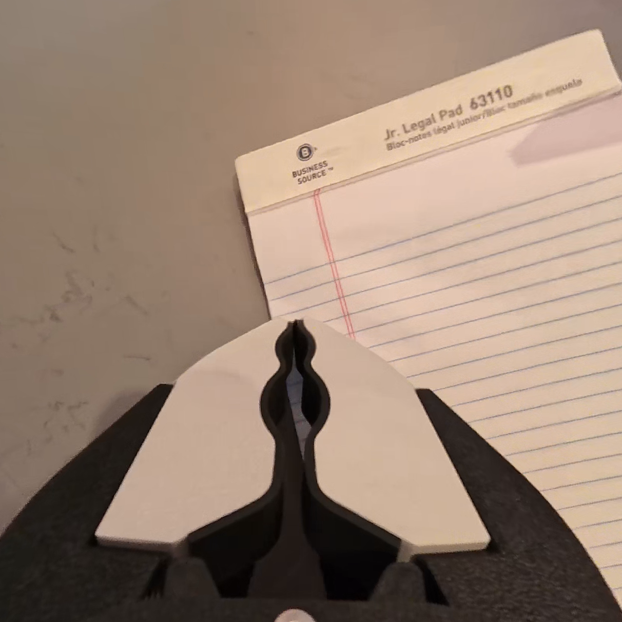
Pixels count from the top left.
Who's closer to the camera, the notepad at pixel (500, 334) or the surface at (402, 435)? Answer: surface at (402, 435)
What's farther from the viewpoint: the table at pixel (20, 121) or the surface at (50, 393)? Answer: table at pixel (20, 121)
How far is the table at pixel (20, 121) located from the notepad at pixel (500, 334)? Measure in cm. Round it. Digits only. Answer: 21
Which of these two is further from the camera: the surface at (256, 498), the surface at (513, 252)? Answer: surface at (513, 252)
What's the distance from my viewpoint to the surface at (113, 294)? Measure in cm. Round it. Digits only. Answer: 15
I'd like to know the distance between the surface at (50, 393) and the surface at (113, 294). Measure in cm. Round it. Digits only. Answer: 4
